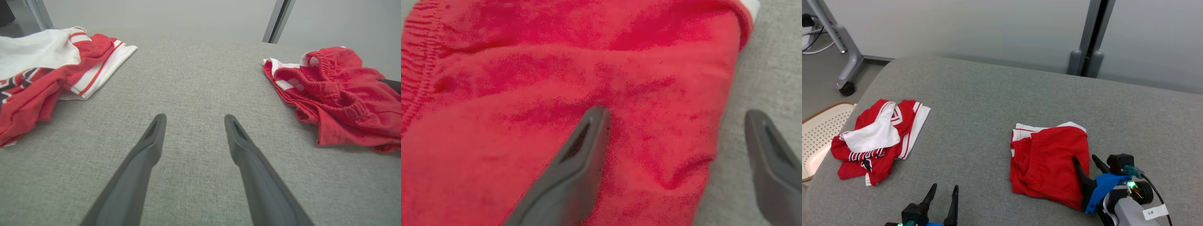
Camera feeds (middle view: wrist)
quick q: the garment @ column 527, row 81 farther from cam than point column 764, row 185? Answer in JSON.
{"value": true}
Compute the depth of point column 600, row 82 in camera coordinates. Answer in centimeters. Answer in JSON.
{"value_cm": 11.5}
What is the depth value of point column 422, row 141? Answer in centimeters. Answer in JSON.
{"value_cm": 12.2}
How far is point column 726, row 48 from me, looking through this camera? Answer in centimeters. Answer in JSON.
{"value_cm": 11.5}
Please compute the straight-line distance between the garment @ column 527, row 81 and point column 600, row 82. Answer in centimeters. Answer in JSON.
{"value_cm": 2.7}
